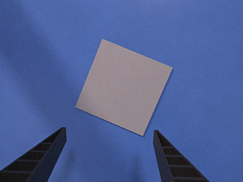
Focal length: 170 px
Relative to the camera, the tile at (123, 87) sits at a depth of 0.200 m.
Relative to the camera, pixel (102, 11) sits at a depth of 0.192 m.
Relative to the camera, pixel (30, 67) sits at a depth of 0.205 m.
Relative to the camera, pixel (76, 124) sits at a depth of 0.212 m.
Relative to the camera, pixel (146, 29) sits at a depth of 0.193 m.
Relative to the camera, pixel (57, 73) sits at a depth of 0.204 m.
